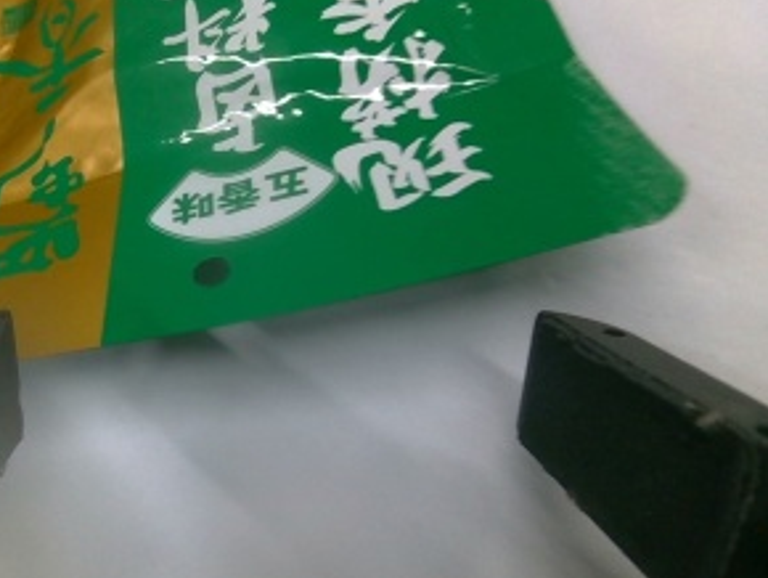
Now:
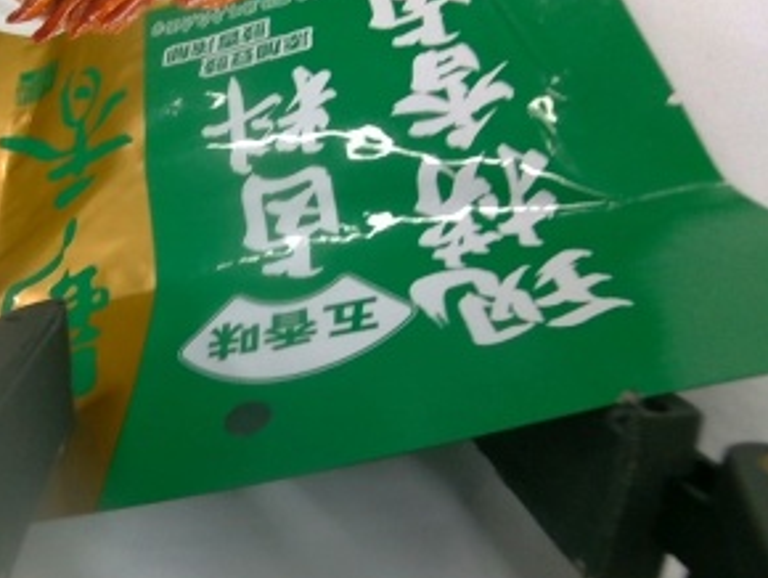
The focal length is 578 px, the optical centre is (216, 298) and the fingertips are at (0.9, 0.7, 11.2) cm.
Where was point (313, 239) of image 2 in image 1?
[255, 120]
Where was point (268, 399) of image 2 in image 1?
[226, 255]
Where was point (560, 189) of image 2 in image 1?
[453, 70]
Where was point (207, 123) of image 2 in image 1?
[167, 34]
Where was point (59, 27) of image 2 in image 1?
out of view
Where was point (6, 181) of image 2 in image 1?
out of view
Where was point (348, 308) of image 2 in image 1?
[284, 177]
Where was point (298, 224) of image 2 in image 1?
[243, 109]
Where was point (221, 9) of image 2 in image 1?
out of view
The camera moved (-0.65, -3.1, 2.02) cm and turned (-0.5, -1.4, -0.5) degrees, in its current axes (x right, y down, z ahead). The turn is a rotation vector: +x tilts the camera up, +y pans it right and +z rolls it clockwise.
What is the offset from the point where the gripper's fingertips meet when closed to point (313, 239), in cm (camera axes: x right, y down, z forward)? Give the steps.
Same point in image 1: (255, 120)
Lens distortion: small
With the camera's turn undone = (255, 120) rotated by (0.5, 1.4, 0.5) degrees = (271, 115)
Shift in y = 115 - 239 = -124 px
Pixels from centre = 115 - 298 = -183 px
Depth = (focal length · move down - pixels from centre · move ahead) / shift = (578 · (-3.1) - (-183) · 2.02) / (-124) = (-1791.8 - (-369.66)) / (-124) = -1422.14 / (-124) = 11.5 cm
Right of the camera = (x - centre x) · depth / focal length = (313 - 216) · 11.5 / 578 = 1.9 cm
Down from the camera = (y - centre y) · depth / focal length = (239 - 298) · 11.5 / 578 = -1.2 cm
From the fingertips = (right, down, depth) - fingertips = (1.9, -1.2, 11.5) - (0.9, 0.7, 11.2) = (1.0, -1.9, 0.3) cm
If I closed now, would that point be between the fingertips? maybe
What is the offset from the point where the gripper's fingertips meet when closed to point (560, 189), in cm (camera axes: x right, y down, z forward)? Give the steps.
Same point in image 1: (453, 70)
Lens distortion: small
With the camera's turn undone = (453, 70) rotated by (0.5, 1.4, 0.5) degrees = (473, 64)
Shift in y = 64 - 189 = -125 px
Pixels from centre = 64 - 298 = -234 px
Depth = (focal length · move down - pixels from centre · move ahead) / shift = (578 · (-3.1) - (-234) · 2.02) / (-125) = (-1791.8 - (-472.68)) / (-125) = -1319.12 / (-125) = 10.6 cm
Right of the camera = (x - centre x) · depth / focal length = (560 - 216) · 10.6 / 578 = 6.3 cm
Down from the camera = (y - centre y) · depth / focal length = (189 - 298) · 10.6 / 578 = -2.0 cm
From the fingertips = (right, down, depth) - fingertips = (6.3, -2.0, 10.6) - (0.9, 0.7, 11.2) = (5.4, -2.7, -0.6) cm
If I closed now, would that point be between the fingertips? no
